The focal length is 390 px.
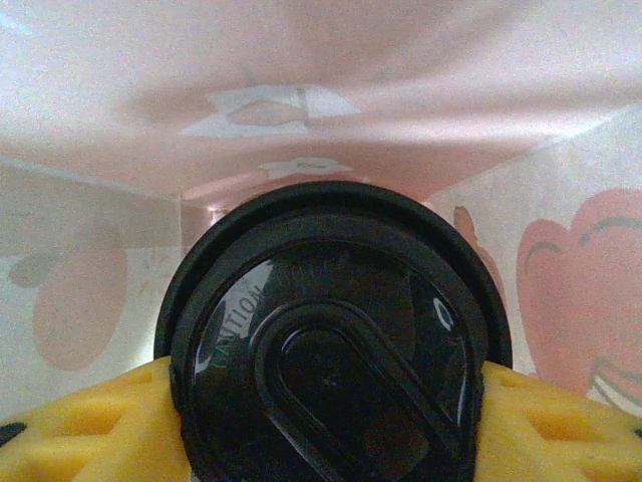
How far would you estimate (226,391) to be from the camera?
0.266 feet

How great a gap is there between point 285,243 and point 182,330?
2.9 centimetres

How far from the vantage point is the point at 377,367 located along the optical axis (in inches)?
3.15

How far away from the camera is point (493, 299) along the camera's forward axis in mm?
92

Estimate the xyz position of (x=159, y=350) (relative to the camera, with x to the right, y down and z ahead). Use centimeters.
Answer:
(-3.8, 2.6, 9.2)

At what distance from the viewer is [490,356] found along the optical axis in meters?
0.092

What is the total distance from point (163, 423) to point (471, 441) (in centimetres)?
6.3

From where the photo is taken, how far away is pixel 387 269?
0.271ft

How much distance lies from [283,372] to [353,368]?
0.015 m

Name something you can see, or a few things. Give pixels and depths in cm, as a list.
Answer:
- takeout coffee (332,341): 8.2 cm

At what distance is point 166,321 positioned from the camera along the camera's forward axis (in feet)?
0.300

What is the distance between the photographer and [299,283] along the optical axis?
83 mm

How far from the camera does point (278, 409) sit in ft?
0.255

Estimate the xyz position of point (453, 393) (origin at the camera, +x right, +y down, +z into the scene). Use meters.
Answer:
(0.028, 0.032, 0.081)
